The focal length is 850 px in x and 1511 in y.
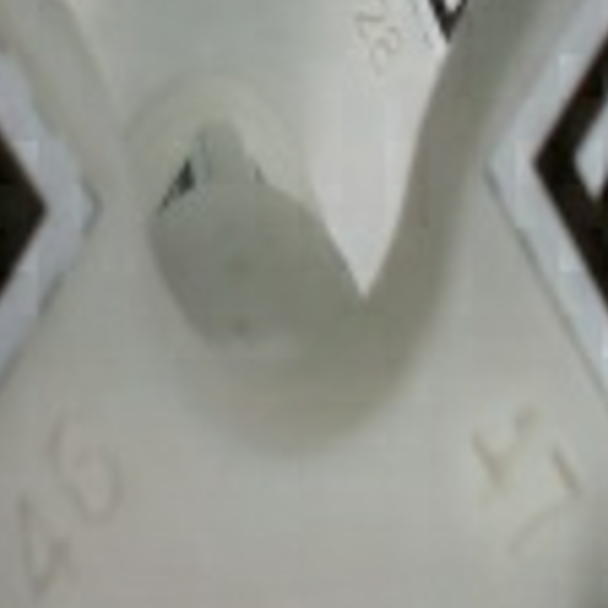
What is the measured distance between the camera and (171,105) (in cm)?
13.8

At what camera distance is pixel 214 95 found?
140 mm

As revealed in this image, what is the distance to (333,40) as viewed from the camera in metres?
0.142

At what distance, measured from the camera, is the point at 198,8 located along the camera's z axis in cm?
13.7

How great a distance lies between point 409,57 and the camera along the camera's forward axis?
0.145m

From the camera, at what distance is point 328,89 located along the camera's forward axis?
0.144 m
